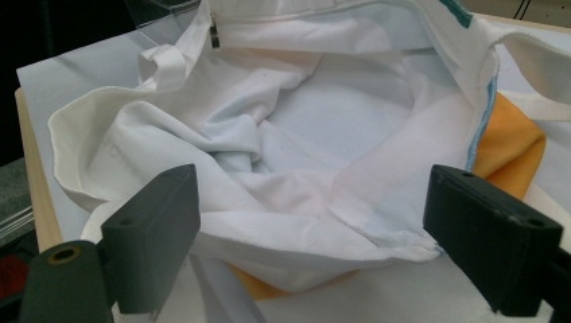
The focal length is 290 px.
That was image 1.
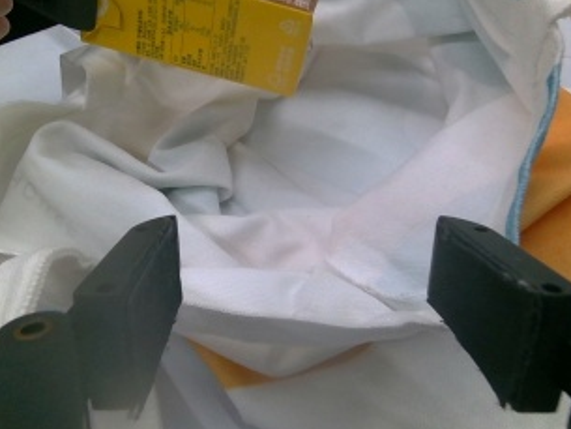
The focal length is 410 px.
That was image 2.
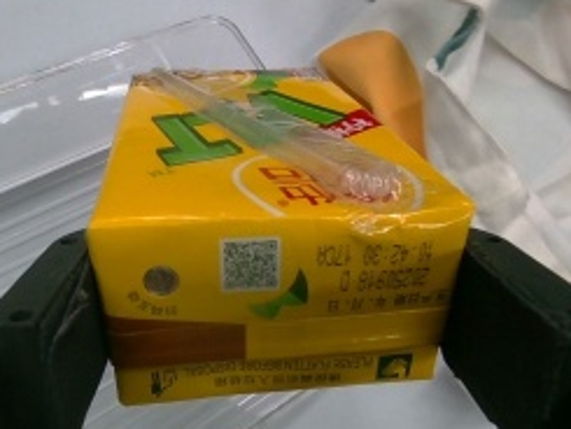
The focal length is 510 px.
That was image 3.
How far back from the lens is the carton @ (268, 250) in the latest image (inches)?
3.2 in
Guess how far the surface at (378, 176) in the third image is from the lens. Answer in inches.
3.6 in
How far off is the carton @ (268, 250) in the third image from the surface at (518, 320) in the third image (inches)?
1.5 in
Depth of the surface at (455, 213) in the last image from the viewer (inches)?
3.4 in
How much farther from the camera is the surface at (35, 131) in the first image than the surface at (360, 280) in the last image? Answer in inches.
9.0 in
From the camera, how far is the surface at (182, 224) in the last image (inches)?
3.0 in
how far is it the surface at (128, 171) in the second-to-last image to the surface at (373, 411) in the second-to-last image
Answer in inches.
6.2 in
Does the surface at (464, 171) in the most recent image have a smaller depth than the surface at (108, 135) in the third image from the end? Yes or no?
no
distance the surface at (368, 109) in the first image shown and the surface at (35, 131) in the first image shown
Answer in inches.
13.8 in
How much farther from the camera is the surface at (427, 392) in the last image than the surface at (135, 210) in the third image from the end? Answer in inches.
8.3 in
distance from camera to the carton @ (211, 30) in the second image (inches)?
7.2 in
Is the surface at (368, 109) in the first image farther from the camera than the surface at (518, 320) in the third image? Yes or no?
yes
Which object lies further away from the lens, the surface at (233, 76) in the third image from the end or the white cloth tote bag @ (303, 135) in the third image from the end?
the surface at (233, 76) in the third image from the end
